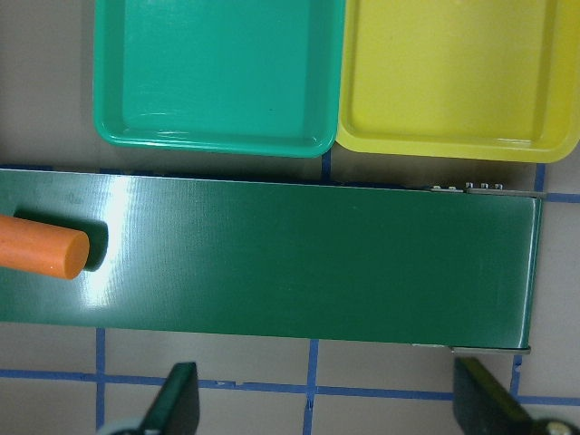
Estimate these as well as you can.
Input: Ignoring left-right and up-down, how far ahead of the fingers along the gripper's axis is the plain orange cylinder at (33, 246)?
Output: 21.7cm
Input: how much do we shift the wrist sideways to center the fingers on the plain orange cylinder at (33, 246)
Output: 24.4cm to the left
